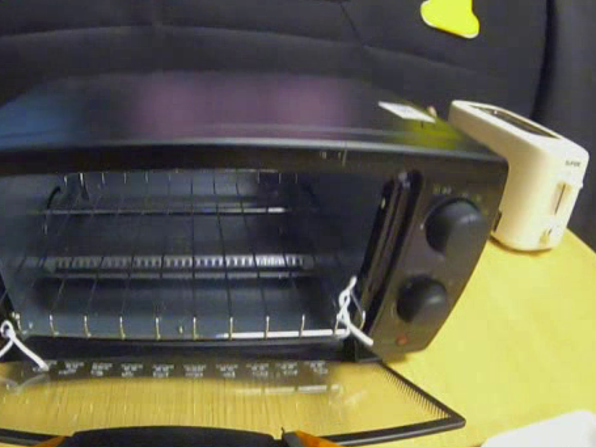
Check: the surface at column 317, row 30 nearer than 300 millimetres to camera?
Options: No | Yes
No
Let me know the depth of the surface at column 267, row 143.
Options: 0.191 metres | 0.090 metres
0.191 metres
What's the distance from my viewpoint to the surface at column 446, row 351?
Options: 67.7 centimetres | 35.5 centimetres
35.5 centimetres
